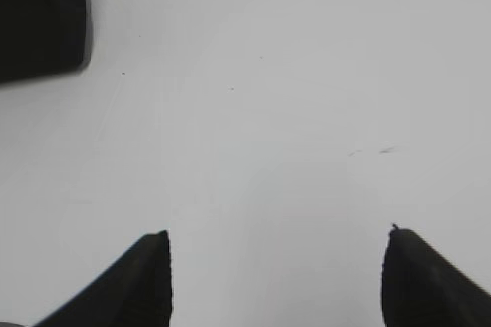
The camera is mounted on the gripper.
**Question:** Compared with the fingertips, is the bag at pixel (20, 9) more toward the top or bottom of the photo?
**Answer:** top

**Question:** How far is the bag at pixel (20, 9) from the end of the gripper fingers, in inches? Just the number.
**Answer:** 14.0

